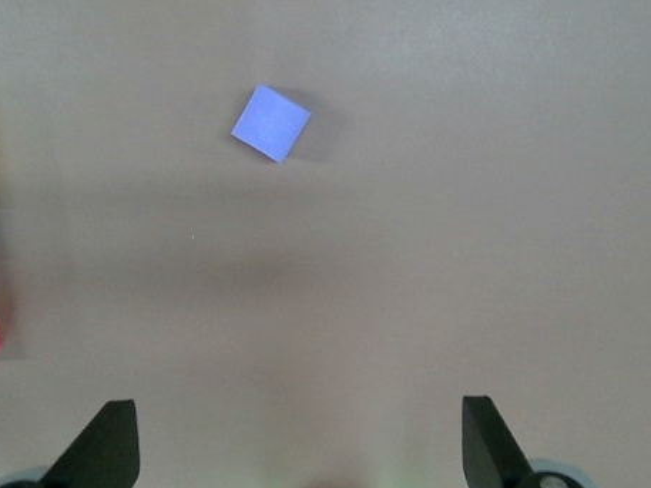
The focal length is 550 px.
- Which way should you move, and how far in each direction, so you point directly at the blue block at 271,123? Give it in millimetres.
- I'd say 52 millimetres to the left and 98 millimetres up.
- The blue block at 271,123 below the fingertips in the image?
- No.
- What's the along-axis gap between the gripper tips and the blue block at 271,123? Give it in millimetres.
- 416 millimetres or so.
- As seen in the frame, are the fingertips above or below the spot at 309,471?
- The fingertips appear above the spot at 309,471 in the frame.
